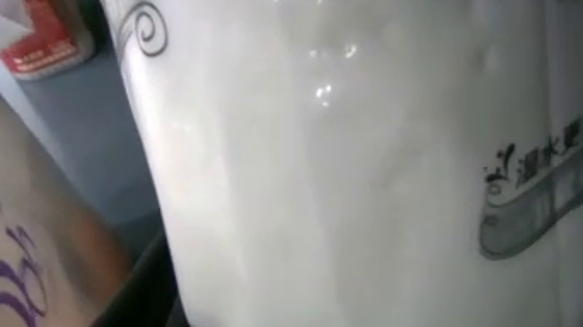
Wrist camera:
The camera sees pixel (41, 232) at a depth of 0.170 metres.
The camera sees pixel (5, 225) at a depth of 0.145 metres.
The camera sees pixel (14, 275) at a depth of 0.138 metres.
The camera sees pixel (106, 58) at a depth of 0.407 metres.
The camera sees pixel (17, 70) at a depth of 0.368 metres.
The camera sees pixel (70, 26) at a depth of 0.366 metres.
